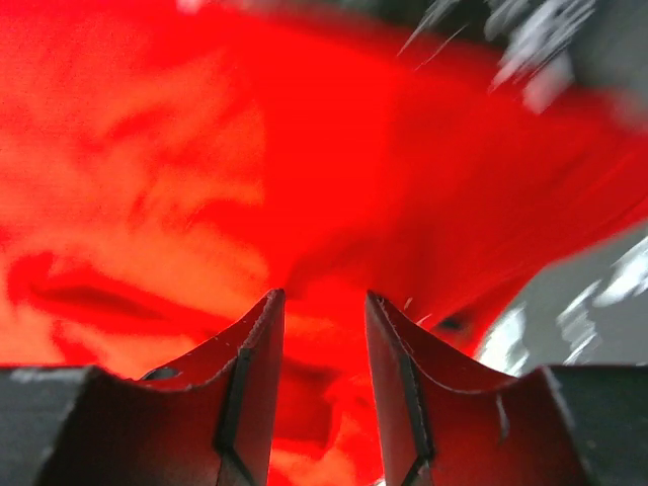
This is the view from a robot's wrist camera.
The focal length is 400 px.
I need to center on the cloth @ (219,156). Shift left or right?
left
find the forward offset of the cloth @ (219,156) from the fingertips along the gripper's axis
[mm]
about 32 millimetres
